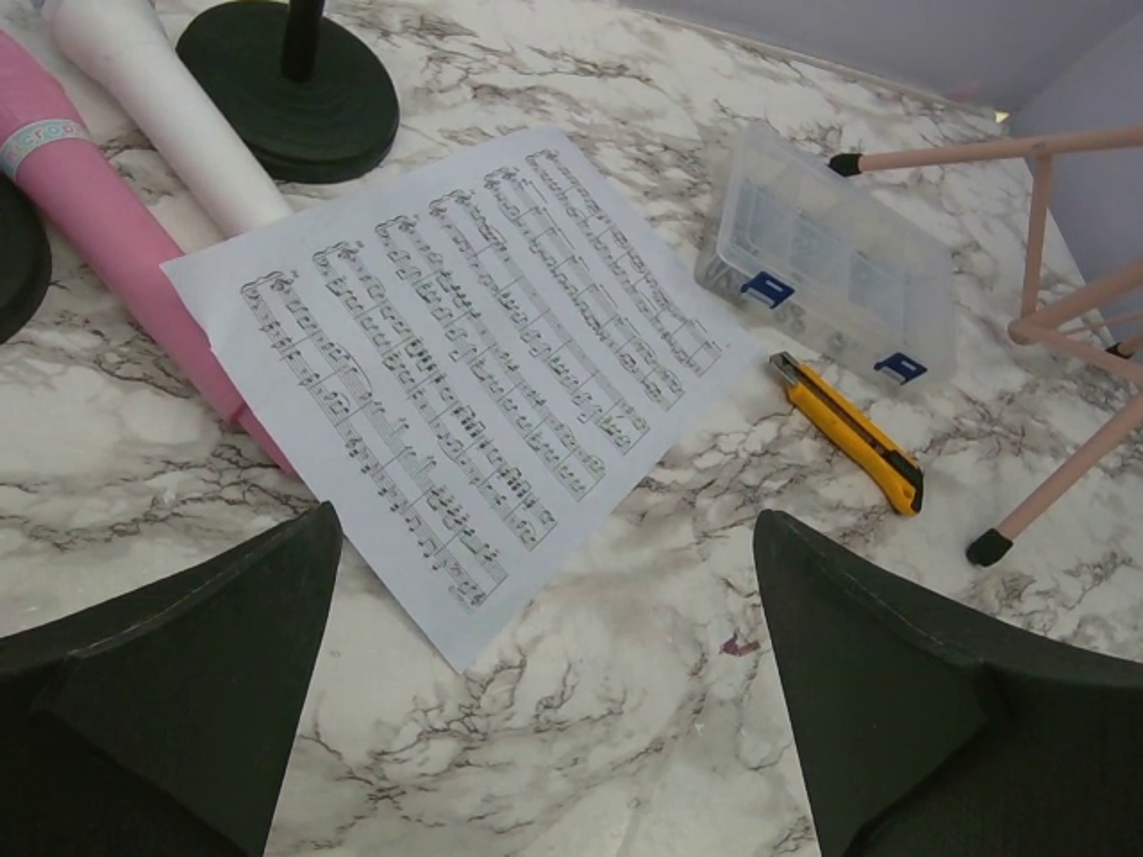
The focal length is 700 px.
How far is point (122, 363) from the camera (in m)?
0.302
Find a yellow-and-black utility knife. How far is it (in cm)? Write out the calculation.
Pixel: (843, 424)
Endpoints: (777, 353), (921, 502)
Apparent span = √((921 - 777)² + (502 - 353)²) = 207 px
Actual span ≈ 14.0 cm
Depth = focal length × actual span / apparent span = 700 × 14.0 / 207 = 47.3 cm
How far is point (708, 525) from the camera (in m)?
0.406
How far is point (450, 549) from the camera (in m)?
0.330
